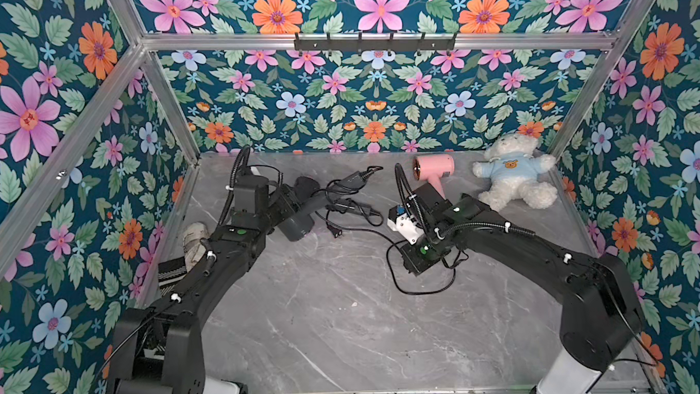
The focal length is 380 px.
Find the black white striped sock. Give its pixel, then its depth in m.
(168, 270), 0.962 m
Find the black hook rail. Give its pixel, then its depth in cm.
(328, 45), 93.4 cm
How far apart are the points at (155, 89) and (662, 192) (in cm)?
128.2
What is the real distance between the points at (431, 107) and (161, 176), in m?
0.82
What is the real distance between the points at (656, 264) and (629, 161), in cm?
25.3
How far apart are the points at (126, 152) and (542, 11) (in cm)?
107.5
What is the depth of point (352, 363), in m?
0.83
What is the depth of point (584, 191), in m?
1.12
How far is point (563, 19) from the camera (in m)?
0.92
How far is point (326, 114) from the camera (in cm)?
114.1
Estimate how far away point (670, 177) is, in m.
0.82
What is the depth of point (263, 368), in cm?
82.4
